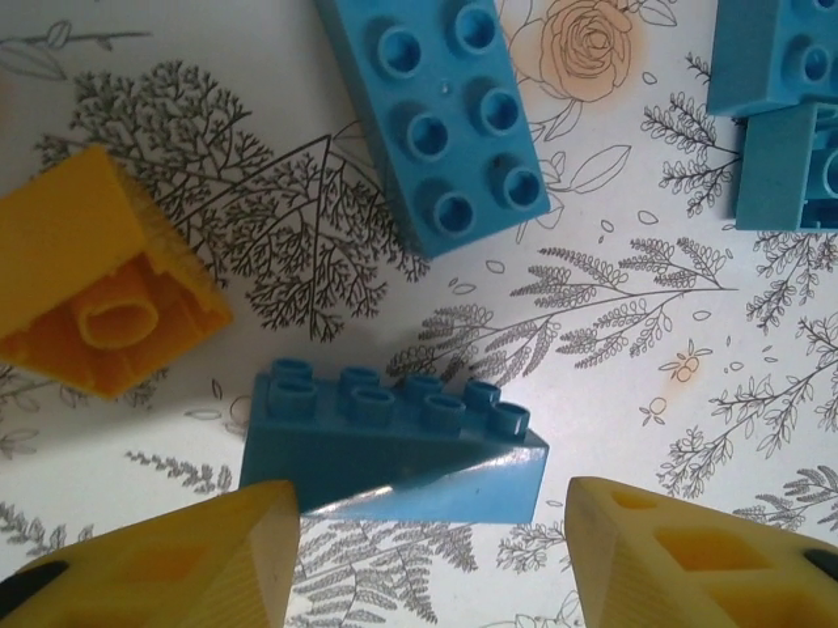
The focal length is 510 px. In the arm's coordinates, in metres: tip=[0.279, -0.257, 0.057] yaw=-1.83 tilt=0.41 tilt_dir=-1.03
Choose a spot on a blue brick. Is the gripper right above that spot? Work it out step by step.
Blue brick: at (394, 438)
Spot straight below the gripper: (417, 476)
Error right in the picture ≈ -0.004 m
Error up in the picture ≈ 0.008 m
Picture right, in the arm's axes = (cos(yaw), sin(yaw)) = (cos(-1.83), sin(-1.83)) = (-0.256, -0.967)
Picture up, in the arm's axes = (-sin(yaw), cos(yaw)) = (0.967, -0.256)
Move = error right × picture right + error up × picture up = -0.004 × (-0.256, -0.967) + 0.008 × (0.967, -0.256) = (0.009, 0.002) m
Goal = tip + move = (0.279, -0.257) + (0.009, 0.002) = (0.288, -0.255) m
Length of the move = √(0.009² + 0.002²) = 0.009 m
Lined up (within 0.02 m)? 0.009 < 0.02, so yes
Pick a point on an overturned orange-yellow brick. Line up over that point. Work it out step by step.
Overturned orange-yellow brick: at (97, 288)
Spot straight below the gripper: (417, 476)
Error right in the picture ≈ -0.056 m
Error up in the picture ≈ 0.040 m
Picture right, in the arm's axes = (cos(yaw), sin(yaw)) = (cos(-1.83), sin(-1.83)) = (-0.256, -0.967)
Picture up, in the arm's axes = (-sin(yaw), cos(yaw)) = (0.967, -0.256)
Move = error right × picture right + error up × picture up = -0.056 × (-0.256, -0.967) + 0.040 × (0.967, -0.256) = (0.053, 0.044) m
Goal = tip + move = (0.279, -0.257) + (0.053, 0.044) = (0.332, -0.213) m
Length of the move = √(0.053² + 0.044²) = 0.069 m
Lined up already (within 0.02 m)? 0.069 ≥ 0.02, so no
